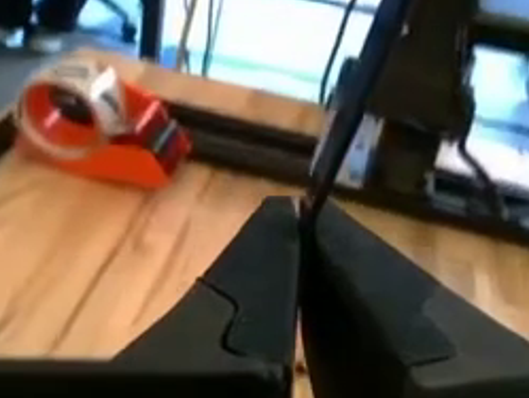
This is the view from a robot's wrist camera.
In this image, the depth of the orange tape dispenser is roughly 64cm.
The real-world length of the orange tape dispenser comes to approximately 16cm.
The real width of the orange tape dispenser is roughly 10cm.
